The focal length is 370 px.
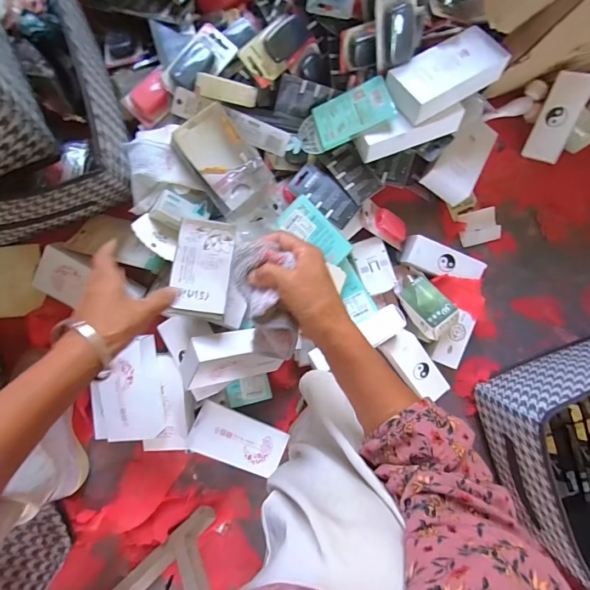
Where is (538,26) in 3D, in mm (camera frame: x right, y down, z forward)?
(322, -355, 489)

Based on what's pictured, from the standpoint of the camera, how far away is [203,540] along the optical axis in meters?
0.626

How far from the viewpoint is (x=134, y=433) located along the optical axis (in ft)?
1.776

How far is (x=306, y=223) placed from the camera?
0.529 m

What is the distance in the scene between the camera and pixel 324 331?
0.334 m

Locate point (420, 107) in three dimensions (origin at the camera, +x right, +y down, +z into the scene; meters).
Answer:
(0.166, -0.247, 0.488)

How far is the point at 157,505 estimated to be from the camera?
62.2 centimetres

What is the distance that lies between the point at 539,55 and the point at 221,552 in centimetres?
91.5

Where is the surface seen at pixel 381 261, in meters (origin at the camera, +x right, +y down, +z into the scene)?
(0.141, -0.055, 0.606)

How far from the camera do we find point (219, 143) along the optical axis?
52.1 cm

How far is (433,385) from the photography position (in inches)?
24.16

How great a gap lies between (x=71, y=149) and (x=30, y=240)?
0.638 ft

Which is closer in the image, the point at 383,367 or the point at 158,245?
the point at 383,367

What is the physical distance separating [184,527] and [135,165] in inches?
22.56

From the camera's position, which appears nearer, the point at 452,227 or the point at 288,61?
the point at 288,61

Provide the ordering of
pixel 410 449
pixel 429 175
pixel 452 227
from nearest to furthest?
pixel 410 449
pixel 429 175
pixel 452 227

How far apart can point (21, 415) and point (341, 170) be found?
48.1cm

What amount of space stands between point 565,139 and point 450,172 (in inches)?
8.70

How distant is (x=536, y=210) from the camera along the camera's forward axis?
67.2cm

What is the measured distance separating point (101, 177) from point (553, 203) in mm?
733

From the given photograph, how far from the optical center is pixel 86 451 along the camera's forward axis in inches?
23.73

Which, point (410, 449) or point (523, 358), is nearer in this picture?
point (410, 449)

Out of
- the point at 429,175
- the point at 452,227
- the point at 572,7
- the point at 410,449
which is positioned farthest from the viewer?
the point at 452,227
